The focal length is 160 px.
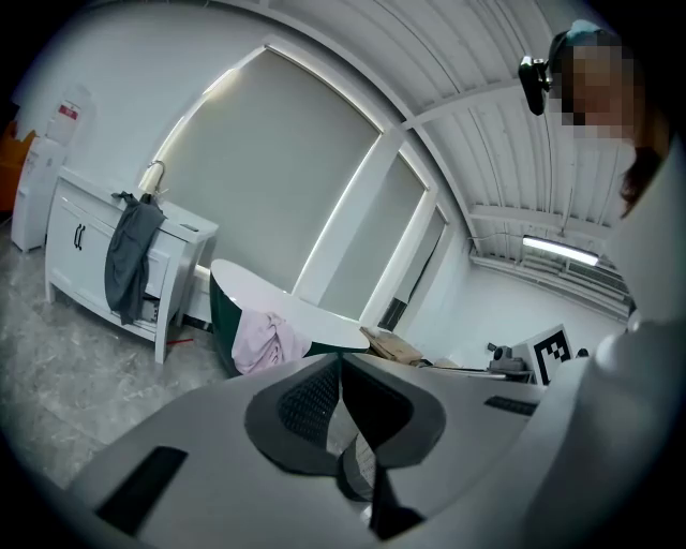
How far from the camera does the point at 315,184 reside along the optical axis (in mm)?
1332

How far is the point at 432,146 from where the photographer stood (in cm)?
139.0

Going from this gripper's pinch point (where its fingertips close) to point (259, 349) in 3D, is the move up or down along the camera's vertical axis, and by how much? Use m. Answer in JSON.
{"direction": "down", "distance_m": 0.209}

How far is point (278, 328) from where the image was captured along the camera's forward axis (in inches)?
22.43

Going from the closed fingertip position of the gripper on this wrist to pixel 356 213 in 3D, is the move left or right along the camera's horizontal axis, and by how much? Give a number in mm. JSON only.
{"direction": "right", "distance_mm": 160}

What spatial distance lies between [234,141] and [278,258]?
1041mm

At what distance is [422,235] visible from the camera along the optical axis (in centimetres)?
191.7

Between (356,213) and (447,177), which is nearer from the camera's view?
(356,213)

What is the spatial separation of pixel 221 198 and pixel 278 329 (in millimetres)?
1107

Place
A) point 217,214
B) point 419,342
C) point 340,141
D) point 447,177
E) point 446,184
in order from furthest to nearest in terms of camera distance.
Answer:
point 419,342, point 446,184, point 447,177, point 340,141, point 217,214

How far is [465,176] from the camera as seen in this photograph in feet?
5.493

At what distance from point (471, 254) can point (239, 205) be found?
4.067 meters

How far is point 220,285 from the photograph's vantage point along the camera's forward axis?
551 mm

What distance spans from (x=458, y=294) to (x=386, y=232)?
8.491 feet

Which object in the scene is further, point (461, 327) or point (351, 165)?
point (461, 327)

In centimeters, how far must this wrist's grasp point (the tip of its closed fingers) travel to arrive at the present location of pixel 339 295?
169.4

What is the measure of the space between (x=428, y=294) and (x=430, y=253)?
68.3 centimetres

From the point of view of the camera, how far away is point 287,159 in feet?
3.754

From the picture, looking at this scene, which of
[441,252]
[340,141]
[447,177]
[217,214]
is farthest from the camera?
[441,252]

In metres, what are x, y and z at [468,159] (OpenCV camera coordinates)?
(1.600, -1.435, 1.401)

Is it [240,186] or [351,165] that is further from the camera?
[351,165]

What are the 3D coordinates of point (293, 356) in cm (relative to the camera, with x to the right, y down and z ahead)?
(-18.8, 33.6, 61.9)

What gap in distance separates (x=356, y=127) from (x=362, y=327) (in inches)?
79.94

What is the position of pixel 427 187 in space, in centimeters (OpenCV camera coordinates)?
(124.6, -125.2, 194.1)

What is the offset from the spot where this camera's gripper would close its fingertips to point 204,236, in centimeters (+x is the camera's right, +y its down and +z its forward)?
(-70.2, -25.8, 57.3)

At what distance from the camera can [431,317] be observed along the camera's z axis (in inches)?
104.76

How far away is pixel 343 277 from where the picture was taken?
1748 mm
